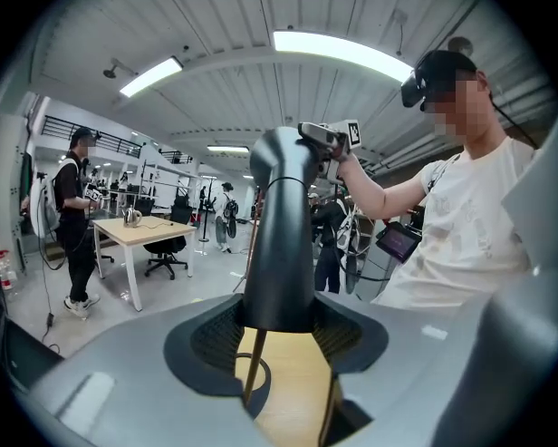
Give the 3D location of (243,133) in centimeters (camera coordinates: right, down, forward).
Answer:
(-82.1, -209.8, 282.6)

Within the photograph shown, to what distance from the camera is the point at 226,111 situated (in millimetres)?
2094

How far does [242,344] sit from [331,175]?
0.571 m

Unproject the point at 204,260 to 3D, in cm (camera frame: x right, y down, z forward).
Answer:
(-142.2, 70.7, 236.7)

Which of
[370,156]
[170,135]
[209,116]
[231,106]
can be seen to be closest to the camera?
[231,106]

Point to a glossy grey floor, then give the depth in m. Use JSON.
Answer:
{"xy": [181, 289], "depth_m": 1.426}

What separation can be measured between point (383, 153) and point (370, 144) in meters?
0.467

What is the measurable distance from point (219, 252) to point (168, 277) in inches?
57.25

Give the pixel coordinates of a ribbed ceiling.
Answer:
(229, 86)

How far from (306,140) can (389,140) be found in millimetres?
3060

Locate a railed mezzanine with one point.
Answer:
[104,140]

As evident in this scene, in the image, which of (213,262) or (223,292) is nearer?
(223,292)

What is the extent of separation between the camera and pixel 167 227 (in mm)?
1417

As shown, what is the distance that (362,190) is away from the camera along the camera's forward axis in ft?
1.234

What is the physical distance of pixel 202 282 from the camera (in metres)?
1.719

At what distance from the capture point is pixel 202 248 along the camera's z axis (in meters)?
2.878

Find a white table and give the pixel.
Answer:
(140, 233)

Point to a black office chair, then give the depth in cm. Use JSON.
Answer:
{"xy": [166, 252], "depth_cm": 148.8}

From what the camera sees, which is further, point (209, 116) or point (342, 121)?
point (209, 116)

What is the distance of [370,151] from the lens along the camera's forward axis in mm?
2580

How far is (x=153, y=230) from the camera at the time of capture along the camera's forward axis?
1.159 m

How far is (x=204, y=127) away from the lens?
2714 millimetres
